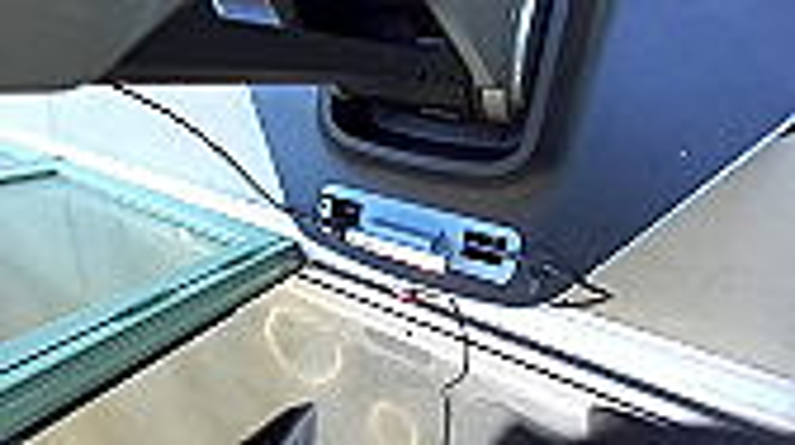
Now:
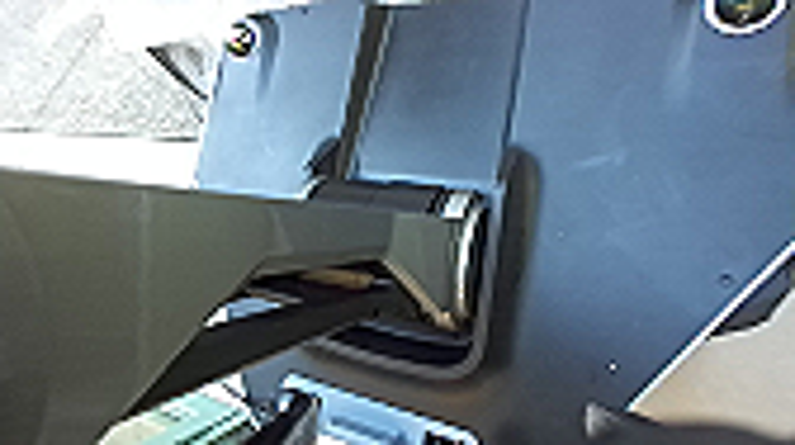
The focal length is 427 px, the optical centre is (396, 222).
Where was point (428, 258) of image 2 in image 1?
[485, 12]
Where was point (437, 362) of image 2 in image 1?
[482, 158]
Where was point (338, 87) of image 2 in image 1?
out of view
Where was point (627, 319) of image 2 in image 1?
[709, 101]
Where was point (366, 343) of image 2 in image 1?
[408, 145]
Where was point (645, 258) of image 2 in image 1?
[750, 24]
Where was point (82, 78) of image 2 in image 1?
out of view
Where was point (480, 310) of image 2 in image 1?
[536, 96]
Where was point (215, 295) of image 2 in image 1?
out of view
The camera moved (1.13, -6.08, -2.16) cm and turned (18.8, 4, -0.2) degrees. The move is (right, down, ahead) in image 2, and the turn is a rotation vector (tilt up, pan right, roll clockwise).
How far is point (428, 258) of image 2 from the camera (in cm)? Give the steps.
Match in image 1: (485, 12)
Lens distortion: small
With the camera's turn undone = (485, 12) rotated by (-18.8, -4, 0.2) degrees = (448, 168)
Shift in y = 168 - 258 = -90 px
Pixels from centre = 168 - 222 = -54 px
Depth = (focal length * move down - pixels from centre * move ahead) / shift = (427 * (-6.08) - (-54) * (-2.16)) / (-90) = (-2596.16 - 116.64) / (-90) = -2712.8 / (-90) = 30.1 cm
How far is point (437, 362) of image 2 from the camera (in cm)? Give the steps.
Match in image 1: (482, 158)
Lens distortion: small
With the camera's turn undone = (482, 158) rotated by (-18.8, -4, 0.2) degrees = (451, 300)
Shift in y = 300 - 362 = -62 px
Pixels from centre = 300 - 222 = 78 px
Depth = (focal length * move down - pixels from centre * move ahead) / shift = (427 * (-6.08) - 78 * (-2.16)) / (-62) = (-2596.16 - (-168.48)) / (-62) = -2427.68 / (-62) = 39.2 cm
